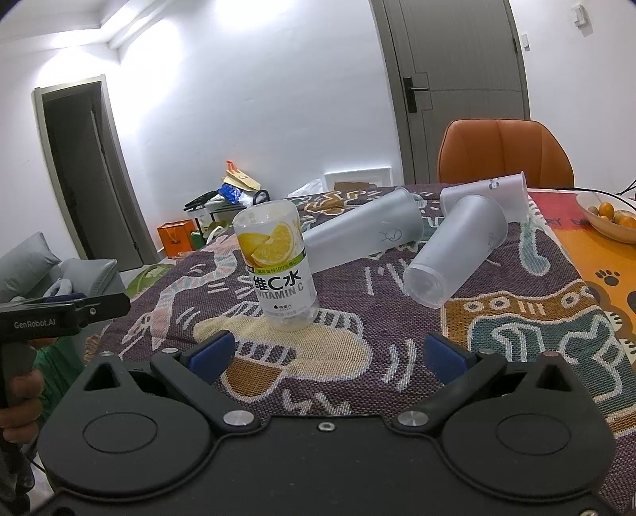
the lemon bottle at x=268, y=228 width (real) (cm) ... 5.7
longest side of the lemon bottle at x=268, y=228 (cm) ... 13.7
the larger cup at x=476, y=228 vs the lemon bottle at x=268, y=228 nearer ... lemon bottle
